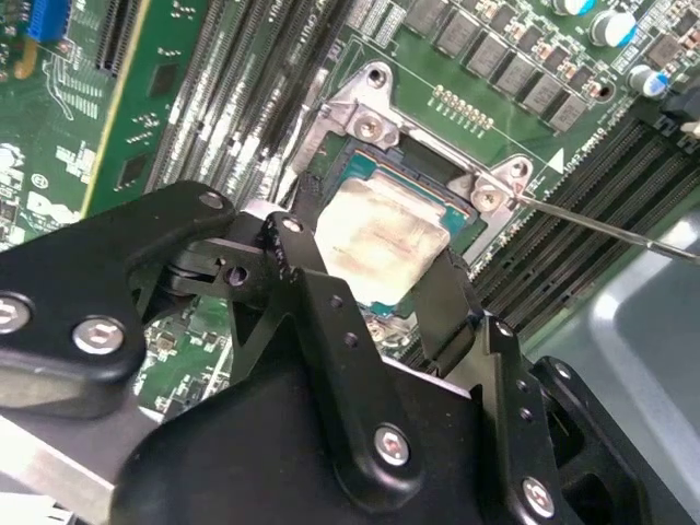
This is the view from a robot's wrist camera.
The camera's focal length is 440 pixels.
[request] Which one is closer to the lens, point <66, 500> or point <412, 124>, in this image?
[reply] point <66, 500>
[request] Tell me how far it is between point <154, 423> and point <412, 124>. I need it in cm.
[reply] Somewhere around 10.8 cm.
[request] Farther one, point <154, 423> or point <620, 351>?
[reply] It's point <620, 351>.
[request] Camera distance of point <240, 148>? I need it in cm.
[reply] Somewhere near 13.9 cm.
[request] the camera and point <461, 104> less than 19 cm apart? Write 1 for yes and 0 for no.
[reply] 1
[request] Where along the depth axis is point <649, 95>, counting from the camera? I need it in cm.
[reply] Somewhere near 12.3 cm.
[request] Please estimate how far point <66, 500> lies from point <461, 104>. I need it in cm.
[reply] 13.0 cm
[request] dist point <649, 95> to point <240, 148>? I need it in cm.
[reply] Close to 12.3 cm.
